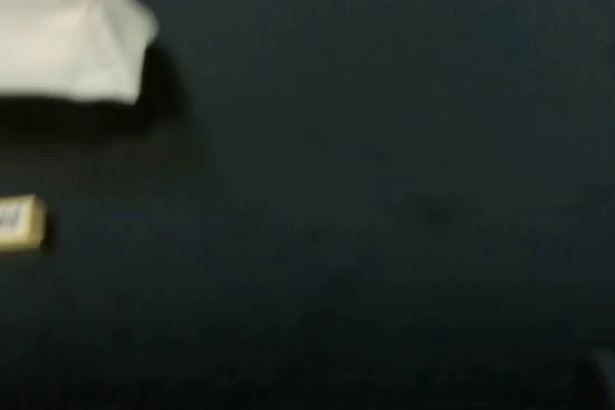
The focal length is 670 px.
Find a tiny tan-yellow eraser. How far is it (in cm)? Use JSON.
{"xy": [23, 213], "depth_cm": 33.3}
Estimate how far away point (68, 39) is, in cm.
33.7
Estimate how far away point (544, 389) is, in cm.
29.1
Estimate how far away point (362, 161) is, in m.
0.340
